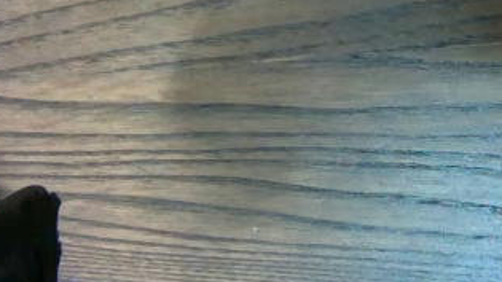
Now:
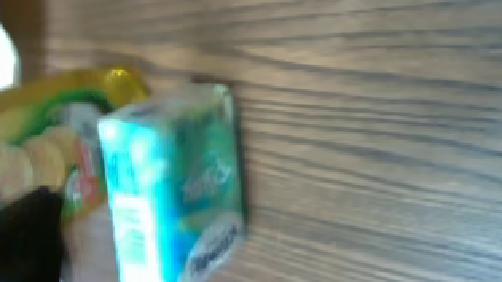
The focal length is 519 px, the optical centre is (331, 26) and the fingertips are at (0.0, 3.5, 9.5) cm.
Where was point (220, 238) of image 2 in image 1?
out of view
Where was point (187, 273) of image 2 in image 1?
out of view
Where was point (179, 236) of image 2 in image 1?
out of view
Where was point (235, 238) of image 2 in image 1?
out of view
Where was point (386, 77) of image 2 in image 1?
[146, 107]
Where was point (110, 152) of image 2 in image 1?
out of view
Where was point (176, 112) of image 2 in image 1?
out of view
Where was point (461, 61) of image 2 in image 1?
[231, 77]
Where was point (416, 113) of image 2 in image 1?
[194, 149]
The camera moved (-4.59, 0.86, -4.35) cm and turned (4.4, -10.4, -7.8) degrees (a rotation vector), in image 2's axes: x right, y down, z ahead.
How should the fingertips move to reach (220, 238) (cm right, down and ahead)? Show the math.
In image 1: out of view, so can't triangulate
Depth ≈ 21.2 cm
Right of the camera = (x - centre x) * depth / focal length = (220 - 331) * 21.2 / 519 = -4.5 cm
Down from the camera = (y - centre y) * depth / focal length = (238 - 26) * 21.2 / 519 = 8.7 cm
From the fingertips = (right, down, depth) - fingertips = (-4.5, 8.7, 21.2) - (0.0, 3.5, 9.5) = (-4.5, 5.2, 11.7) cm
Between the fingers? no
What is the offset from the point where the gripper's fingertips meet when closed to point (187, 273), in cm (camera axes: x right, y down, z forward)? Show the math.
In image 1: out of view, so can't triangulate
Depth ≈ 19.7 cm
Right of the camera = (x - centre x) * depth / focal length = (187 - 331) * 19.7 / 519 = -5.5 cm
Down from the camera = (y - centre y) * depth / focal length = (273 - 26) * 19.7 / 519 = 9.4 cm
From the fingertips = (right, down, depth) - fingertips = (-5.5, 9.4, 19.7) - (0.0, 3.5, 9.5) = (-5.5, 5.9, 10.2) cm
Between the fingers? no
